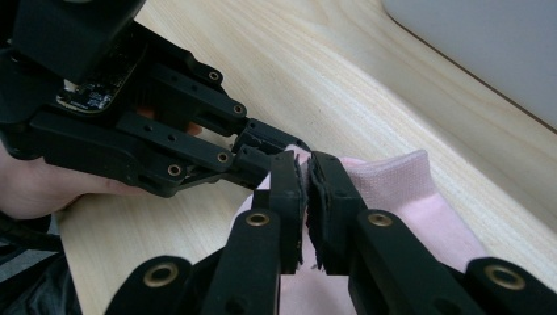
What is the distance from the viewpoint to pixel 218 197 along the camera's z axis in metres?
0.175

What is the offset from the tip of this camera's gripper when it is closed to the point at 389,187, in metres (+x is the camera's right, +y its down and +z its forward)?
(0.038, 0.006, 0.008)

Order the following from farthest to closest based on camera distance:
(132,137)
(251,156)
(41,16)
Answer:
(251,156)
(132,137)
(41,16)

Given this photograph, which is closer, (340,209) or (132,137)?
(340,209)

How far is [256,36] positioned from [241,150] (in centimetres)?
12.5

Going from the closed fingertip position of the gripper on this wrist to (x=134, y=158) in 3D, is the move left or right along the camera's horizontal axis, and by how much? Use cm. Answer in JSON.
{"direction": "left", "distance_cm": 6.3}

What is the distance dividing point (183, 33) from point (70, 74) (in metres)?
0.164

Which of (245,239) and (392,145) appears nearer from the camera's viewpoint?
(245,239)

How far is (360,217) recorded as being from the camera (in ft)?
0.224

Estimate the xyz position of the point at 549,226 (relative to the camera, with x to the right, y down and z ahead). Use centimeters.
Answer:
(12.7, 3.2, 13.2)

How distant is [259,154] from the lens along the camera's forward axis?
5.41 inches

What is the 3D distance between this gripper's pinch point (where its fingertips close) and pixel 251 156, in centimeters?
3.2

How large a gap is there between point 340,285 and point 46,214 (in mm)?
168

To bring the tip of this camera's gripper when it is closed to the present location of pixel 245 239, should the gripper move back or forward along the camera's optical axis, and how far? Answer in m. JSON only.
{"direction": "back", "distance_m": 0.052}

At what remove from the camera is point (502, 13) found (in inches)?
5.01

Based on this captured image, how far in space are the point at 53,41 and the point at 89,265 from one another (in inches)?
5.63

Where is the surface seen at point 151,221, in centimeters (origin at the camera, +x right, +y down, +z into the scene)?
(-7.9, 4.0, 17.8)

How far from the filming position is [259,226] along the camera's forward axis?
0.065 metres

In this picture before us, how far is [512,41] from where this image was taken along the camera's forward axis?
132 mm

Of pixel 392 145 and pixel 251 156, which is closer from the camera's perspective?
pixel 251 156

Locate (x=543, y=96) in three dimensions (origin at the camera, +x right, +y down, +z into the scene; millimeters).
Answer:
(129, -30, 138)

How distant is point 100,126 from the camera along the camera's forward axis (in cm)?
10.7

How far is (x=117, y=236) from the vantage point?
0.179m

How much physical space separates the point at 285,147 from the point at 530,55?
0.394ft

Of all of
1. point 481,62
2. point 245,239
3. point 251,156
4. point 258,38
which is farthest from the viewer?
point 258,38

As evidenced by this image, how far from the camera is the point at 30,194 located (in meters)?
0.139

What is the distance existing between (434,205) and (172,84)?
0.134 m
